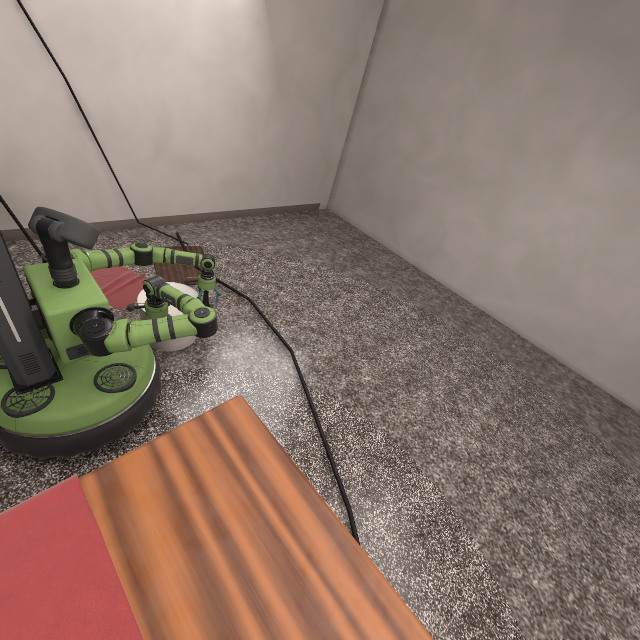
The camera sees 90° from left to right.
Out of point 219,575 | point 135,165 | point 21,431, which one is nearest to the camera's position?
point 219,575

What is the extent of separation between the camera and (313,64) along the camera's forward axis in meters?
2.568

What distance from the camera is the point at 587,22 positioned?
6.272 feet

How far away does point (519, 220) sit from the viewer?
2.459 meters

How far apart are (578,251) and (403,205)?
4.821 ft

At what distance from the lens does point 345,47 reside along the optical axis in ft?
8.752

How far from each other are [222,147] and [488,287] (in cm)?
250.2

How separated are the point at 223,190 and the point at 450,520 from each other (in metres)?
2.769

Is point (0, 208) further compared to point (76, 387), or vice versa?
point (0, 208)

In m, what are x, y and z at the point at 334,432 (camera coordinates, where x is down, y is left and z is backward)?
(0.546, -0.070, -1.531)

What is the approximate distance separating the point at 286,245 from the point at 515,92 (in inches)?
79.74

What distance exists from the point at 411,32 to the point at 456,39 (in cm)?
41.8

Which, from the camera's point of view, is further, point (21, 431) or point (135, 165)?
point (135, 165)

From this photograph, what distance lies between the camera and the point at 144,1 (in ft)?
5.596

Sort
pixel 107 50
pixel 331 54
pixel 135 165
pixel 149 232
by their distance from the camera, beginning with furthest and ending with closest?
pixel 331 54
pixel 149 232
pixel 135 165
pixel 107 50

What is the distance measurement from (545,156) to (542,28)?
2.545 feet

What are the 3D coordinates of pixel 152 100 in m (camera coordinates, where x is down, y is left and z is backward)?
(-1.387, 1.058, -1.994)

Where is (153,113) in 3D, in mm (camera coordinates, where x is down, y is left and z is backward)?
(-1334, 1076, -2039)

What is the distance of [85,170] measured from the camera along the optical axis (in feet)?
6.499

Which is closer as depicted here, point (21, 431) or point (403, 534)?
point (21, 431)

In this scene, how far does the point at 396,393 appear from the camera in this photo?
1828 millimetres

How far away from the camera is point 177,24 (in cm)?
185.4

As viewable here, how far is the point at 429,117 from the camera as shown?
2.690m
